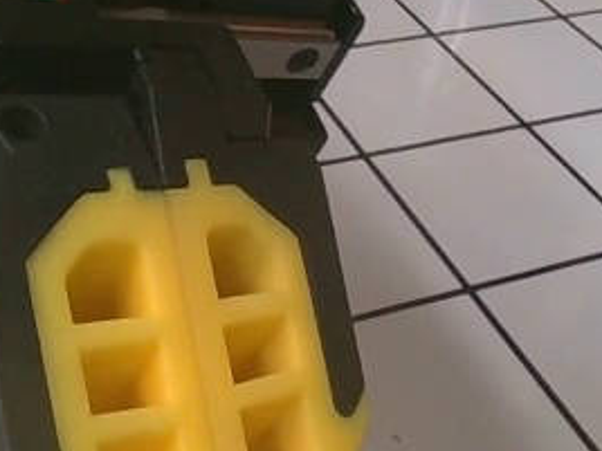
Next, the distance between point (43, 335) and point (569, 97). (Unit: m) roughly 0.466 m
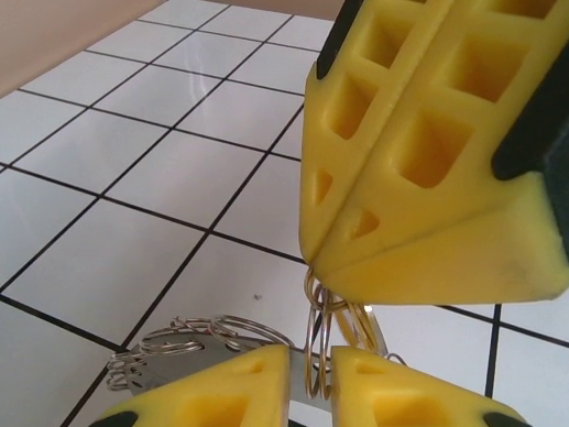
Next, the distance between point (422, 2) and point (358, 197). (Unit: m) roughly 0.038 m
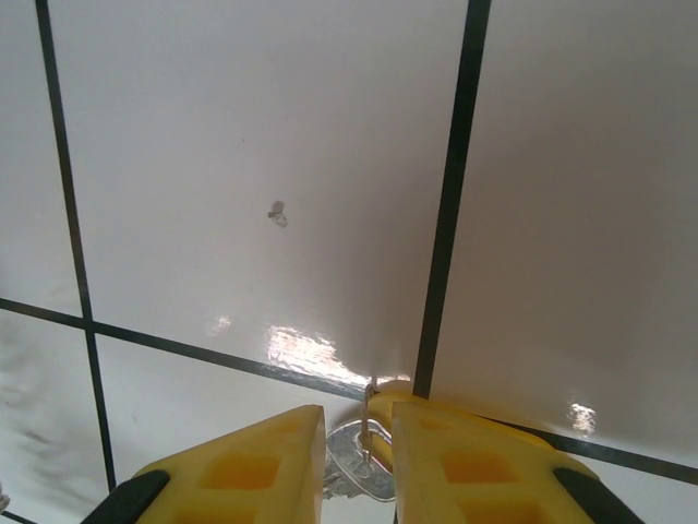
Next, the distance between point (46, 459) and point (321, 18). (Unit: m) roughly 0.176 m
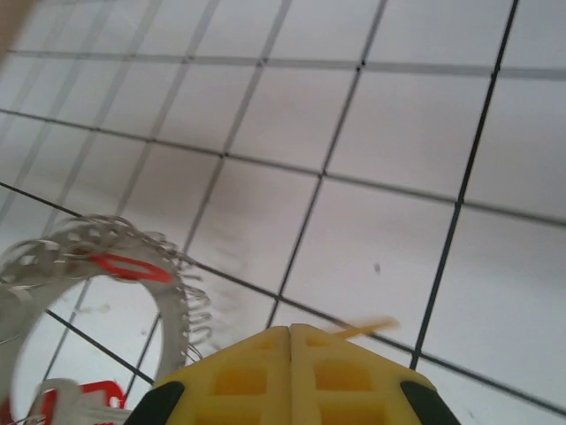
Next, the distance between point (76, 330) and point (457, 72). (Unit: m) roughly 0.396 m
